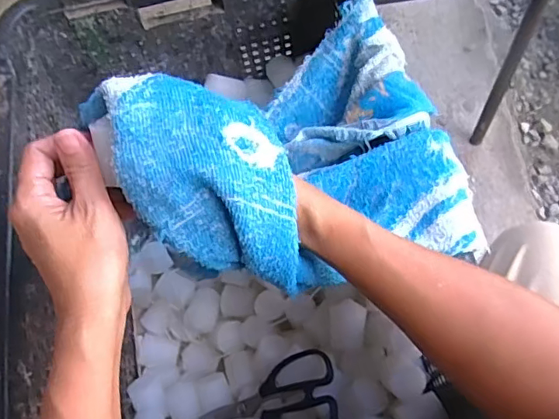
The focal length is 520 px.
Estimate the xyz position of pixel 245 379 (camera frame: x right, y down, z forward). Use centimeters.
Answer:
(-3.8, 19.1, 58.8)

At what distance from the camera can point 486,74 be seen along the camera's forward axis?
1.172 m

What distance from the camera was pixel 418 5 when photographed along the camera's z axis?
1295mm

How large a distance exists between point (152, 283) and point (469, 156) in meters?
0.734

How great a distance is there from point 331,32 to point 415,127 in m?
0.145

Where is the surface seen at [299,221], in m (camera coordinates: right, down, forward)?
(0.013, 0.008, 0.329)

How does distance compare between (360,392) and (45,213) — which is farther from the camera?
(360,392)

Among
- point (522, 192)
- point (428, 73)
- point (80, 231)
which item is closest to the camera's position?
point (80, 231)

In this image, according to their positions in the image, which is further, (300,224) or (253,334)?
(253,334)

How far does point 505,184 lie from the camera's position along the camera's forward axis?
3.458 feet

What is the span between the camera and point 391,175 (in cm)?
40.7

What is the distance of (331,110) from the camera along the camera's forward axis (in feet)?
1.668

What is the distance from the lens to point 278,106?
50.8 cm

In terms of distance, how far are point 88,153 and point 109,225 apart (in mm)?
50

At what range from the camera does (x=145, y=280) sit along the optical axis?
0.658 meters

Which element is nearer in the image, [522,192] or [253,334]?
[253,334]

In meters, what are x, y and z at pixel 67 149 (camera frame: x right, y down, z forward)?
(-0.131, -0.037, 0.326)

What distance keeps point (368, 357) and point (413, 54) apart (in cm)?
92.1

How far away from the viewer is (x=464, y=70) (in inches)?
47.09

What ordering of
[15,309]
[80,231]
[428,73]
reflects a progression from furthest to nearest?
[428,73], [15,309], [80,231]

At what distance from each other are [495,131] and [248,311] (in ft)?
2.430

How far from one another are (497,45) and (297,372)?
995 millimetres

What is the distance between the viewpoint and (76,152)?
1.075 ft
